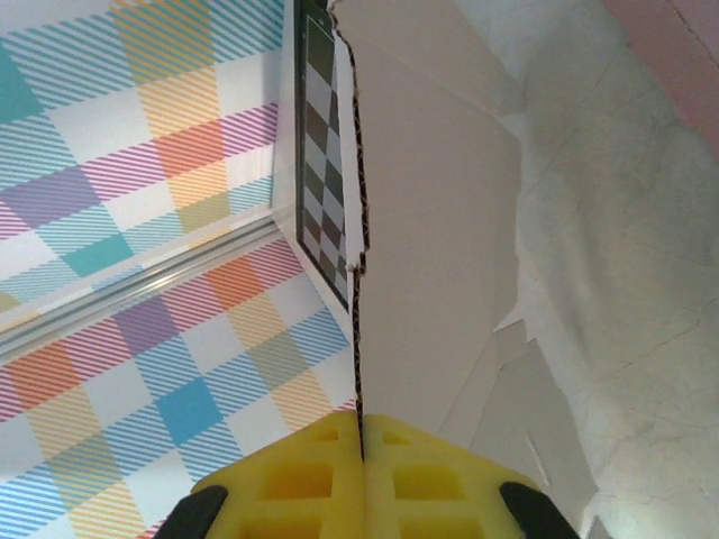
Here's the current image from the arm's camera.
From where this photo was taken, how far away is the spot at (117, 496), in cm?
69.5 centimetres
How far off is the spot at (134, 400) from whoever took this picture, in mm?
750 millimetres
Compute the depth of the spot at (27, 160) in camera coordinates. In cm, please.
46.2 centimetres
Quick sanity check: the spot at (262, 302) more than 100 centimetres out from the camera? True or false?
False
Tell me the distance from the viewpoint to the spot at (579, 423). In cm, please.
35.5 centimetres
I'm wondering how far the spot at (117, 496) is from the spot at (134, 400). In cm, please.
14.9 centimetres
